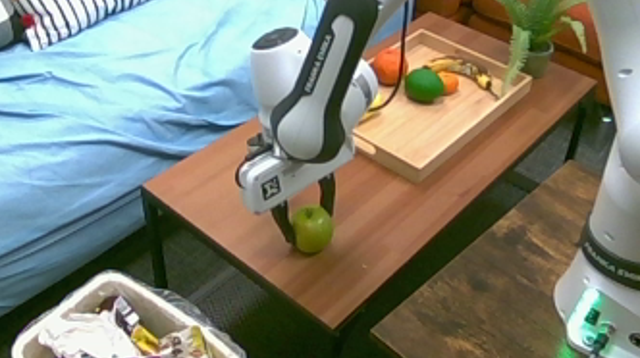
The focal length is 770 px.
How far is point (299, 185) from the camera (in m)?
1.154
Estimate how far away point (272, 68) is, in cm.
103.6
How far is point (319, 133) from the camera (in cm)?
94.8
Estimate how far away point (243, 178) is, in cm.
110.2
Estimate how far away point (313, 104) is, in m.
0.940
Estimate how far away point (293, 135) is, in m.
0.961
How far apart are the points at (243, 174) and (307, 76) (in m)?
0.233
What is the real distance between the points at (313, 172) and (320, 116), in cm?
23.9
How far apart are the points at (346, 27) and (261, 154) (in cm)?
29.2
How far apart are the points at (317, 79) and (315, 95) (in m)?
0.021
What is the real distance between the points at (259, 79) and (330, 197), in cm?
26.5
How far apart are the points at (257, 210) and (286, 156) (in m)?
0.091
